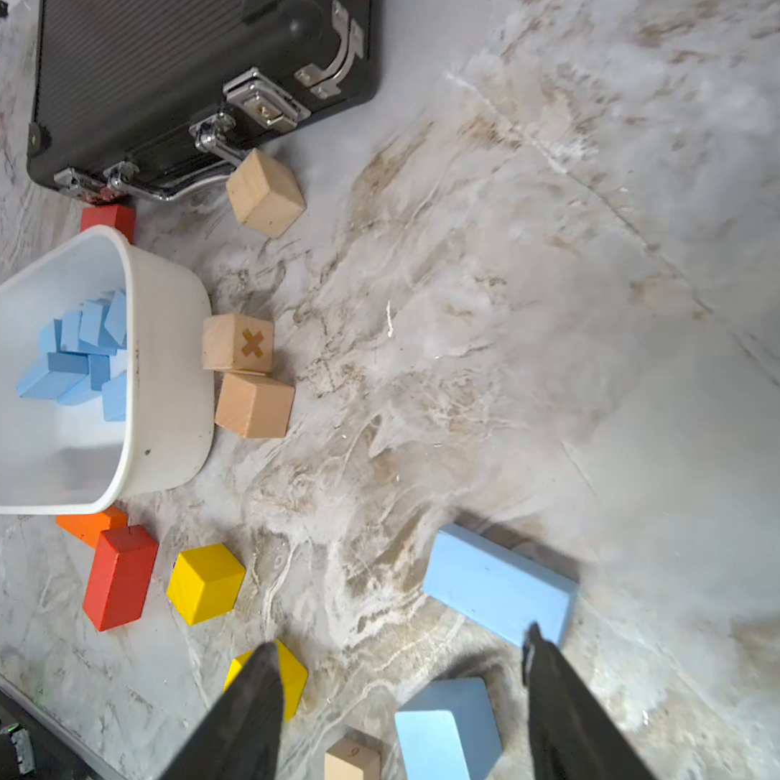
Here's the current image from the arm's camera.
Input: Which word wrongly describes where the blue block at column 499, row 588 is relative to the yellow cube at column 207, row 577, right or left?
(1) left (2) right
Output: 1
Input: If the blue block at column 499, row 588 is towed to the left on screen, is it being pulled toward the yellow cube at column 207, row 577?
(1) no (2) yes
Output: 2
